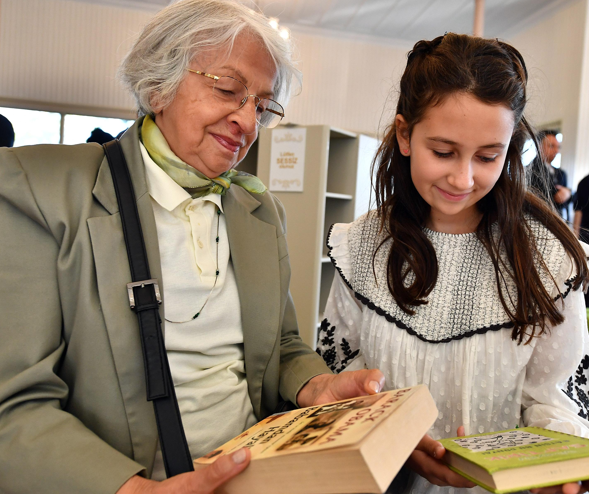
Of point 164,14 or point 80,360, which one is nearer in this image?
point 80,360

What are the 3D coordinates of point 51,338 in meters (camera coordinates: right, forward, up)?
(-0.44, 0.92, -0.16)

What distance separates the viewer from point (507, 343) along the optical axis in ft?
3.78

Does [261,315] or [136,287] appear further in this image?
[261,315]

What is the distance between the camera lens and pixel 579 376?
3.77ft

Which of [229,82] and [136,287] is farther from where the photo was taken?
[229,82]

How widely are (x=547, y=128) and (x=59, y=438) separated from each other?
691 cm

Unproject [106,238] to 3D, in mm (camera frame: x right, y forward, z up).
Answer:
(-356, 975, 16)

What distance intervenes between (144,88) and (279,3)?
6.39 metres

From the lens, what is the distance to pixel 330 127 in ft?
11.5

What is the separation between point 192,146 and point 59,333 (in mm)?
484

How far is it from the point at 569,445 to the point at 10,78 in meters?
7.95

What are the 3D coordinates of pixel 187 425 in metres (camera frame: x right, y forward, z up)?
(-0.22, 1.06, -0.37)

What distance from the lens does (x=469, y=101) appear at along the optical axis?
3.43 ft

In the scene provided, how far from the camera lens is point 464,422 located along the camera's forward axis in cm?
111

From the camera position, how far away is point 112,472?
803mm

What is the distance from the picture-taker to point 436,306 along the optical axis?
1.22 meters

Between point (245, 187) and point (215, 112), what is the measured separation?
224 millimetres

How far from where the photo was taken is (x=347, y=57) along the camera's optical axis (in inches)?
312

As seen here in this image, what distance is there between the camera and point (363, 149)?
3791 millimetres

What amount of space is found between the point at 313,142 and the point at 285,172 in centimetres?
30
